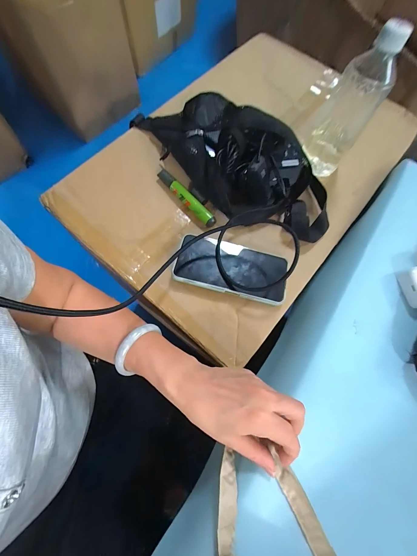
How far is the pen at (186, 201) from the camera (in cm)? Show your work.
Opposite edges: (159, 171), (213, 225)
Actual size across the view: about 12.7 cm
Apparent size = sqrt((213 - 159)^2 + (225 - 171)^2) = 76 px
Focal length: about 240 px
Distance from the camera = focal length * actual size / apparent size = 240 * 12.7 / 76 = 40.1 cm
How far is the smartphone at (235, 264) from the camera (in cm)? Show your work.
Opposite edges: (175, 260), (285, 288)
Actual size across the view: about 16.4 cm
Apparent size = sqrt((285 - 175)^2 + (288 - 260)^2) = 114 px
Distance from the camera = focal length * actual size / apparent size = 240 * 16.4 / 114 = 34.5 cm
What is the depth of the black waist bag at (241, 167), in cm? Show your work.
Opposite edges: (185, 102), (319, 239)
Actual size across the view: about 31.7 cm
Apparent size = sqrt((319 - 185)^2 + (239 - 102)^2) = 192 px
Distance from the camera = focal length * actual size / apparent size = 240 * 31.7 / 192 = 39.6 cm
